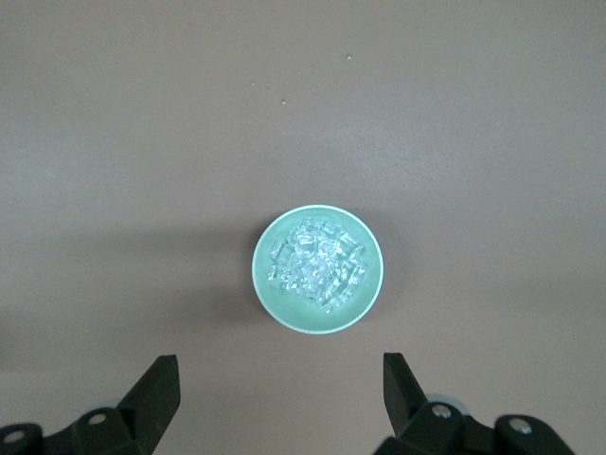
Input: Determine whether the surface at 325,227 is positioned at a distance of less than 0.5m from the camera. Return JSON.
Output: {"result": true}
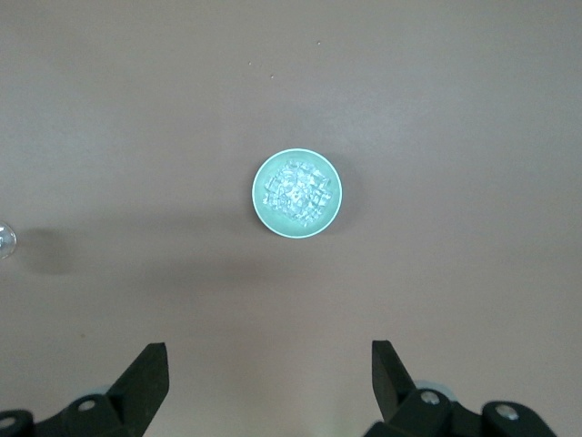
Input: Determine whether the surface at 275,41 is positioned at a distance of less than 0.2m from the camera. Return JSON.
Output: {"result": false}
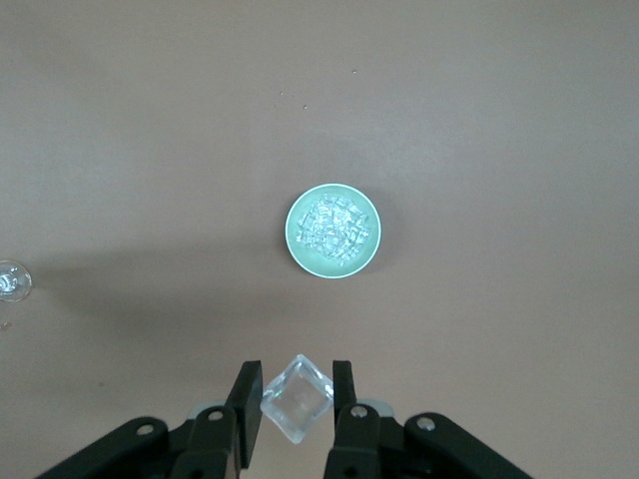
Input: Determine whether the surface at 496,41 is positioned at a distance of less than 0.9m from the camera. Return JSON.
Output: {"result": true}
